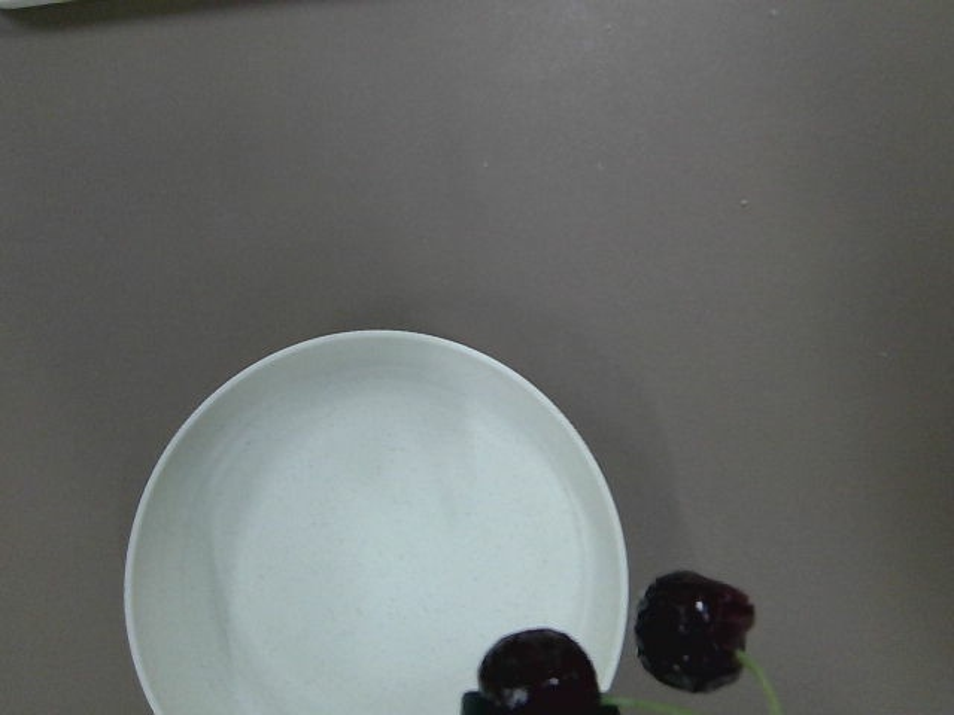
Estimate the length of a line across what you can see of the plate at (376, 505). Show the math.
Physical size ≈ 18.9 cm
Edges: (134, 522), (617, 522)
Apparent size = 617 − 134 = 483 px
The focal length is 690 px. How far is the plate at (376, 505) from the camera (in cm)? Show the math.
Distance from the camera = focal length × physical size ÷ apparent size = 690 × 18.9 ÷ 483 = 27.0 cm
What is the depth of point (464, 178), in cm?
31.6
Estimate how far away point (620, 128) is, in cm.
31.8
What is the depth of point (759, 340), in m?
0.309
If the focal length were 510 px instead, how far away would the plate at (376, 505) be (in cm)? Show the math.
Distance from the camera = focal length × physical size ÷ apparent size = 510 × 18.9 ÷ 483 = 20.0 cm
